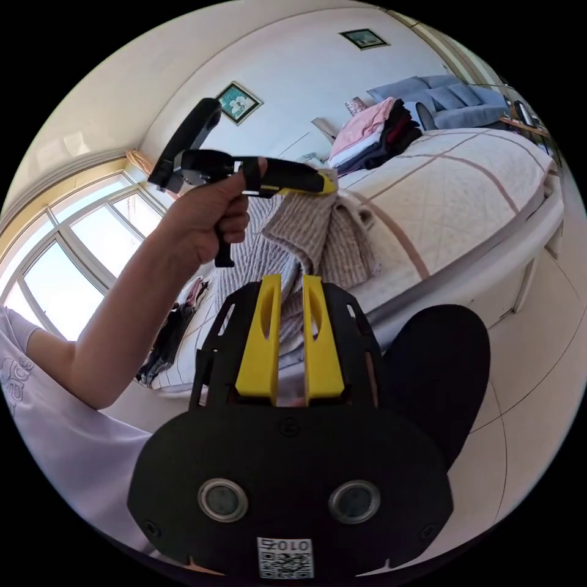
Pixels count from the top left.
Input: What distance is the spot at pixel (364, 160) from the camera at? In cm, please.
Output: About 39.1cm.
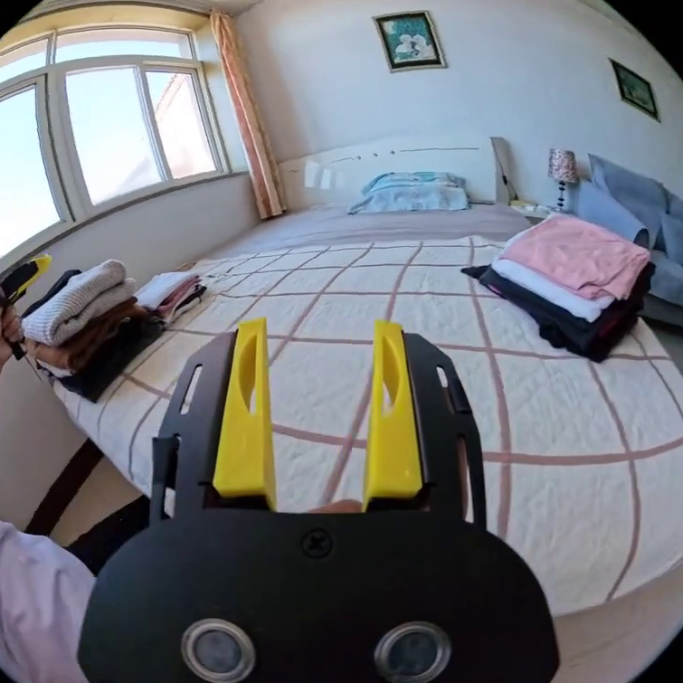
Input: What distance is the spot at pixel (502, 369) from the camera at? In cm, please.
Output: About 34.3cm.
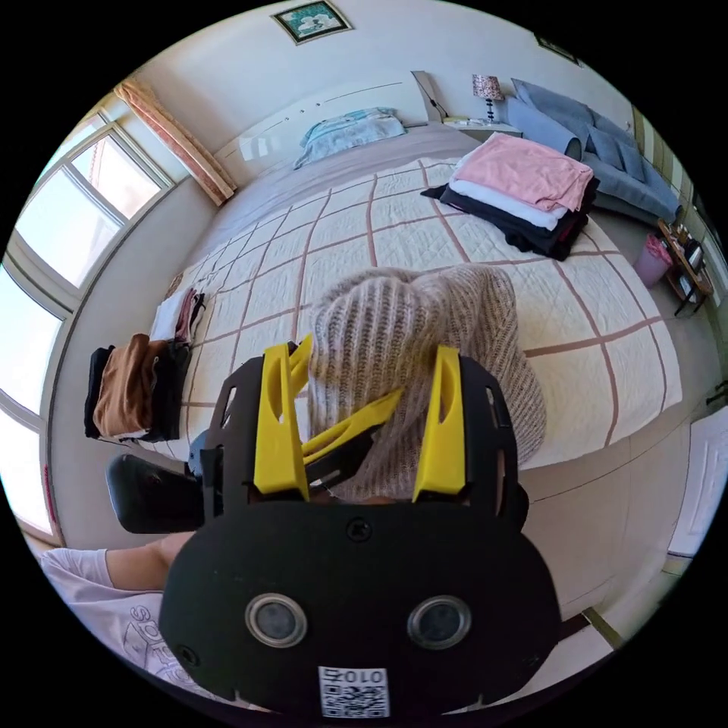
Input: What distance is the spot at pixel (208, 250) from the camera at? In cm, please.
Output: About 94.5cm.
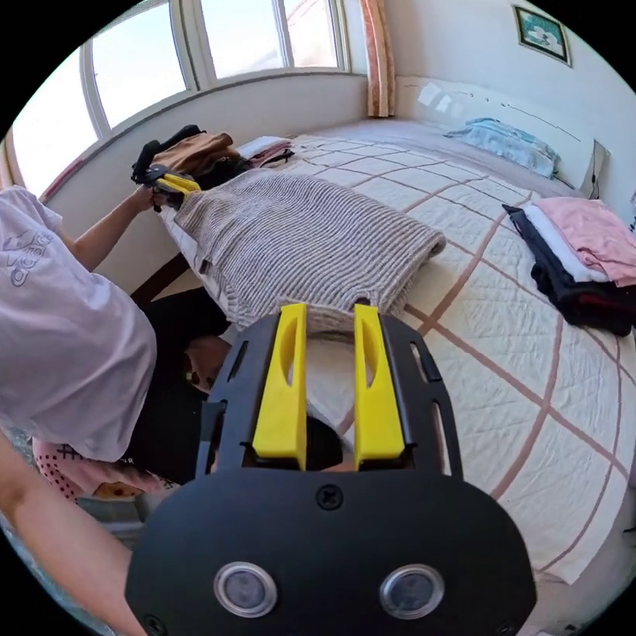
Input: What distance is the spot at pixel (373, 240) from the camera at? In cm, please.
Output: About 28.8cm.
